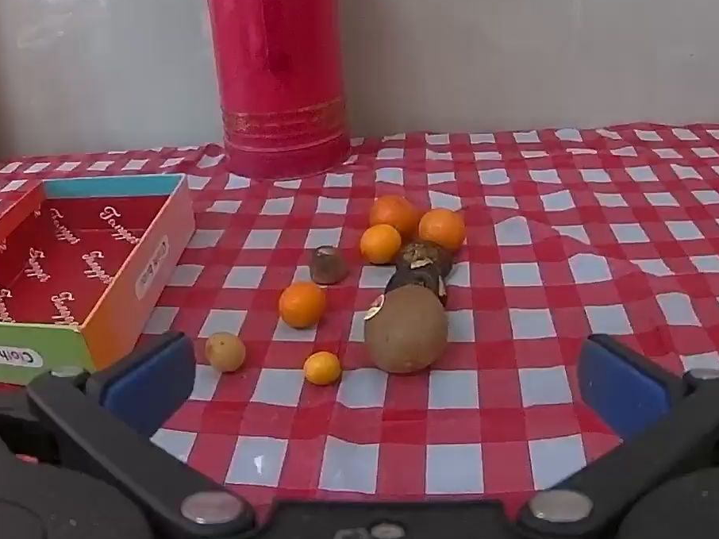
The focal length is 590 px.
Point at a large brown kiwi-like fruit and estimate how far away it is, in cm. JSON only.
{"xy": [405, 327], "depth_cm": 34.9}
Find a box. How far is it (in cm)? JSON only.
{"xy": [66, 281], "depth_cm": 46.2}
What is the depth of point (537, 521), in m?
0.054
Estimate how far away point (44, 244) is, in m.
0.515
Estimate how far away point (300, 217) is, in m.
0.562
